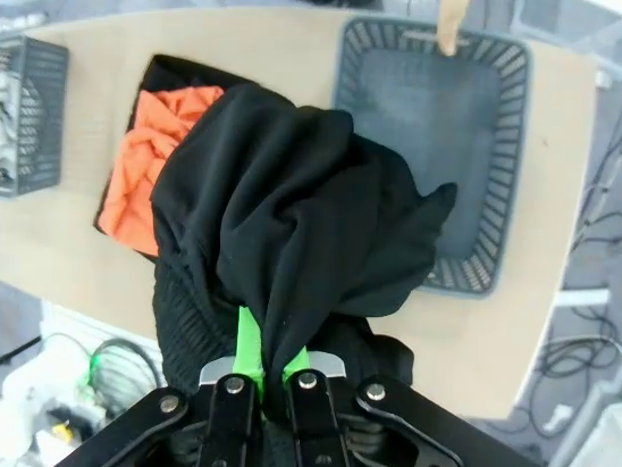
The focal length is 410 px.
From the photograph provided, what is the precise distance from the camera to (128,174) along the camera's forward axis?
0.569 metres

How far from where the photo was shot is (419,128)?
0.547 metres

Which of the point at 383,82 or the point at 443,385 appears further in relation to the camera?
the point at 443,385

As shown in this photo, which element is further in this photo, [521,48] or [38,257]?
[38,257]

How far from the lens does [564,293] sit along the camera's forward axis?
1380mm

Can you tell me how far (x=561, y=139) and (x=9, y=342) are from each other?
298.0 centimetres

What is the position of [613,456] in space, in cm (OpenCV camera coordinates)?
(124.3, 90.3, 117.1)

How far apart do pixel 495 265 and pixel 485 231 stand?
7.8cm

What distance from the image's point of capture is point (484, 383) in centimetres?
60.8

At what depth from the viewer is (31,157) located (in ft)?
2.003

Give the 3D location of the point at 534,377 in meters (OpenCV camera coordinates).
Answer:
(0.928, 0.595, 1.469)

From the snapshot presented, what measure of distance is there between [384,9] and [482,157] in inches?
40.81

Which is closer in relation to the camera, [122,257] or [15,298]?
[122,257]

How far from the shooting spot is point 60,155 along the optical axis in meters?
0.691

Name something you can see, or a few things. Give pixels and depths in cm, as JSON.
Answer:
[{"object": "basket", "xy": [503, 116], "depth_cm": 49.1}]

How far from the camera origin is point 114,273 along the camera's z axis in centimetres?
71.8

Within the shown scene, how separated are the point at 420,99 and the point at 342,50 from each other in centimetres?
15.3

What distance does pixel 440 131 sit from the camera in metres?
0.541
